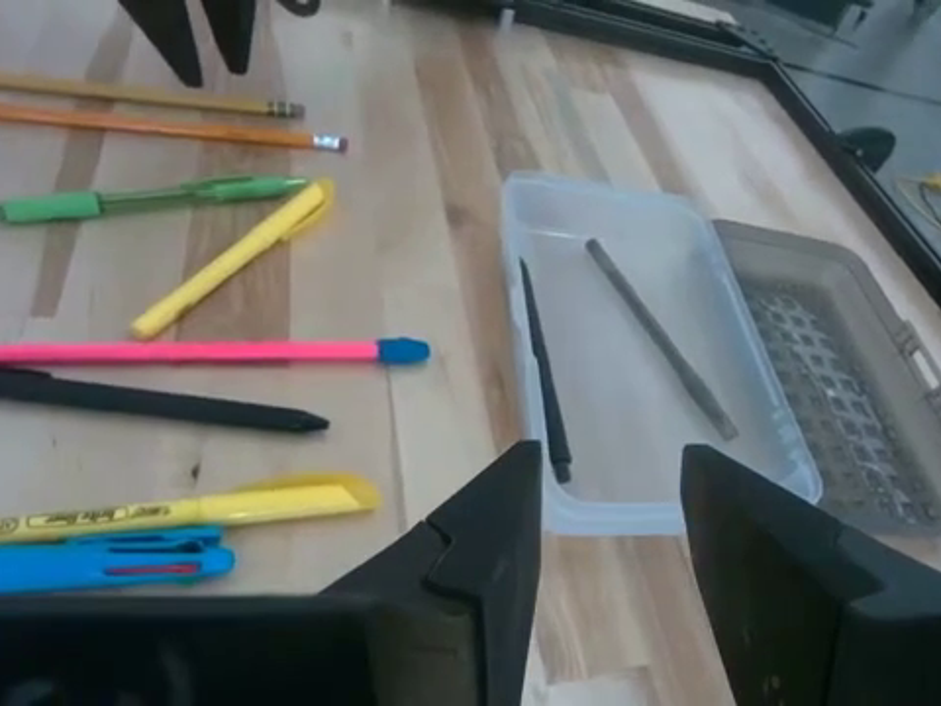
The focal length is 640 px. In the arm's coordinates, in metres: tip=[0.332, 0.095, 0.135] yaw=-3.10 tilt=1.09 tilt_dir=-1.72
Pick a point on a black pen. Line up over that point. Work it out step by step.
Black pen: pixel (36, 389)
Spot straight below the gripper: (437, 678)
Error right in the image ≈ -0.160 m
Error up in the image ≈ 0.085 m
Image right, in the arm's axes = (cos(yaw), sin(yaw)) = (cos(-3.10), sin(-3.10)) = (-0.999, -0.042)
Image up, in the arm's axes = (-sin(yaw), cos(yaw)) = (0.042, -0.999)
Move = error right · image right + error up · image up = -0.160 · (-0.999, -0.042) + 0.085 · (0.042, -0.999) = (0.163, -0.078) m
Target = tip + move = (0.332, 0.095) + (0.163, -0.078) = (0.495, 0.017) m
Distance to move = √(0.163² + (-0.078)²) = 0.181 m
Lined up already (within 0.02 m)? 0.181 ≥ 0.02, so no
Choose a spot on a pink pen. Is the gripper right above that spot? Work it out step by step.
Pink pen: pixel (393, 352)
Spot straight below the gripper: (437, 678)
Error right in the image ≈ -0.037 m
Error up in the image ≈ 0.136 m
Image right, in the arm's axes = (cos(yaw), sin(yaw)) = (cos(-3.10), sin(-3.10)) = (-0.999, -0.042)
Image up, in the arm's axes = (-sin(yaw), cos(yaw)) = (0.042, -0.999)
Move = error right · image right + error up · image up = -0.037 · (-0.999, -0.042) + 0.136 · (0.042, -0.999) = (0.043, -0.134) m
Target = tip + move = (0.332, 0.095) + (0.043, -0.134) = (0.375, -0.039) m
Distance to move = √(0.043² + (-0.134)²) = 0.141 m
Lined up (within 0.02 m)? 0.141 ≥ 0.02, so no
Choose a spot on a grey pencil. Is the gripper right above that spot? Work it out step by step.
Grey pencil: pixel (698, 391)
Spot straight below the gripper: (437, 678)
Error right in the image ≈ 0.122 m
Error up in the image ≈ 0.150 m
Image right, in the arm's axes = (cos(yaw), sin(yaw)) = (cos(-3.10), sin(-3.10)) = (-0.999, -0.042)
Image up, in the arm's axes = (-sin(yaw), cos(yaw)) = (0.042, -0.999)
Move = error right · image right + error up · image up = 0.122 · (-0.999, -0.042) + 0.150 · (0.042, -0.999) = (-0.116, -0.155) m
Target = tip + move = (0.332, 0.095) + (-0.116, -0.155) = (0.216, -0.060) m
Distance to move = √((-0.116)² + (-0.155)²) = 0.194 m
Lined up (within 0.02 m)? 0.194 ≥ 0.02, so no
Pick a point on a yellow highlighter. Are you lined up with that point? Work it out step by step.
Yellow highlighter: pixel (306, 206)
Spot straight below the gripper: (437, 678)
Error right in the image ≈ -0.096 m
Error up in the image ≈ 0.220 m
Image right, in the arm's axes = (cos(yaw), sin(yaw)) = (cos(-3.10), sin(-3.10)) = (-0.999, -0.042)
Image up, in the arm's axes = (-sin(yaw), cos(yaw)) = (0.042, -0.999)
Move = error right · image right + error up · image up = -0.096 · (-0.999, -0.042) + 0.220 · (0.042, -0.999) = (0.105, -0.216) m
Target = tip + move = (0.332, 0.095) + (0.105, -0.216) = (0.437, -0.121) m
Distance to move = √(0.105² + (-0.216)²) = 0.240 m
Lined up (within 0.02 m)? 0.240 ≥ 0.02, so no
